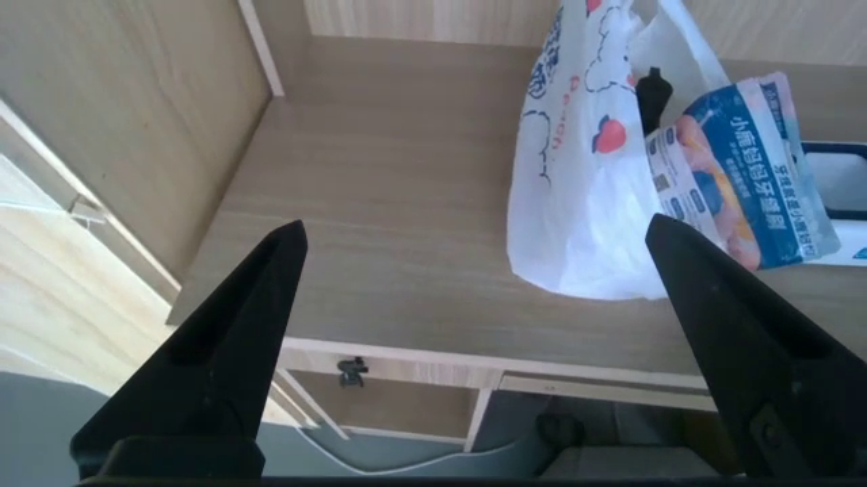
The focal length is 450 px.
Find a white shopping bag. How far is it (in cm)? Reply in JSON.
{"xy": [583, 196], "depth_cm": 33.6}
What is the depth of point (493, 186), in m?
0.489
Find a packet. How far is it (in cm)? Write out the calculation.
Location: (733, 180)
Edges: (708, 93), (764, 267)
Apparent span = √((764 - 708)² + (267 - 93)²) = 183 px
Physical span ≈ 13.9 cm
Depth = focal length · physical span / apparent span = 450 · 13.9 / 183 = 34.2 cm
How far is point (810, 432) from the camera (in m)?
0.073
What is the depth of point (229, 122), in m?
0.503
